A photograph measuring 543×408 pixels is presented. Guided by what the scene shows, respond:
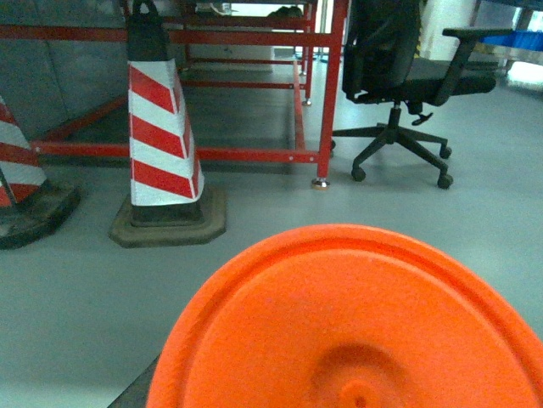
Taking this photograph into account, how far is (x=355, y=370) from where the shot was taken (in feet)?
0.288

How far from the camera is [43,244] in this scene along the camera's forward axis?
3.487 ft

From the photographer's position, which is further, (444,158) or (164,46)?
(444,158)

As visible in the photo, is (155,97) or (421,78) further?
(421,78)

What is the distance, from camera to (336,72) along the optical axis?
1.198 m

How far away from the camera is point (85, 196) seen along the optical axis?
132.6cm

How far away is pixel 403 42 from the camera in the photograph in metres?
1.232

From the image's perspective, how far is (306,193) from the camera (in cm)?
138.9

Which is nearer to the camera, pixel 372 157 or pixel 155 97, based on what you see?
pixel 155 97

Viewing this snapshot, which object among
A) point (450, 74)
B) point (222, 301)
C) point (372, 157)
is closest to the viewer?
point (222, 301)

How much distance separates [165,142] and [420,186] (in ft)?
3.453

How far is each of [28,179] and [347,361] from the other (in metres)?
1.320

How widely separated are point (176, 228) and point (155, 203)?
10.0cm

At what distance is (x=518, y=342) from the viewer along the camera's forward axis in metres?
0.074

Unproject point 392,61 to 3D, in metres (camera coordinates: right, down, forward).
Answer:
(0.434, -0.567, 1.286)

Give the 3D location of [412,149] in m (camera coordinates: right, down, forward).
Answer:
(0.609, -0.281, 1.538)

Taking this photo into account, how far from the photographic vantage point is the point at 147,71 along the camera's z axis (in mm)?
926

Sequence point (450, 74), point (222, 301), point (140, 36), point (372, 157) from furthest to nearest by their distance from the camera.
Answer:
point (372, 157)
point (450, 74)
point (140, 36)
point (222, 301)

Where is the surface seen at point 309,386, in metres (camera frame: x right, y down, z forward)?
(0.008, 0.045, 0.087)

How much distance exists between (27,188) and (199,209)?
1.830ft

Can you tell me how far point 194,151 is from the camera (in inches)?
44.99

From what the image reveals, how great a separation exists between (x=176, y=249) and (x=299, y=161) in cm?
59.8
